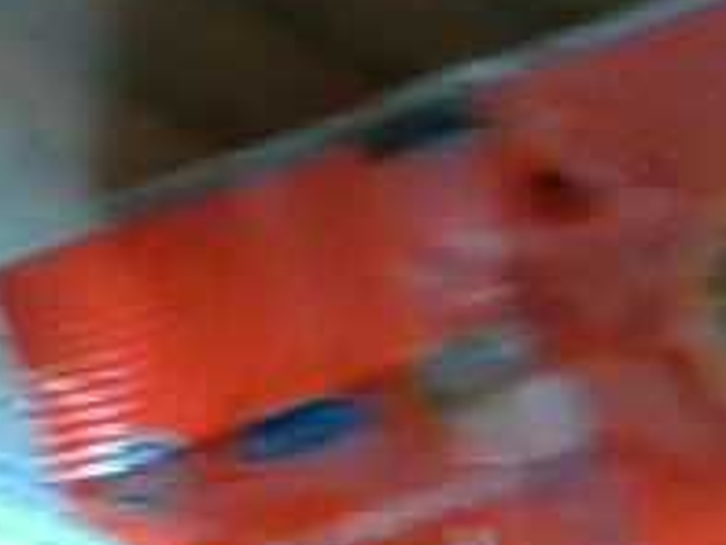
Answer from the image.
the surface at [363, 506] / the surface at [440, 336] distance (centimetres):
1.8
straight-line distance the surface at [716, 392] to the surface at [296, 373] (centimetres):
4.2
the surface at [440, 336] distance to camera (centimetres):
12.1
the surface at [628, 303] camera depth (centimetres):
12.4
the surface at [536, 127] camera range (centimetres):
12.6
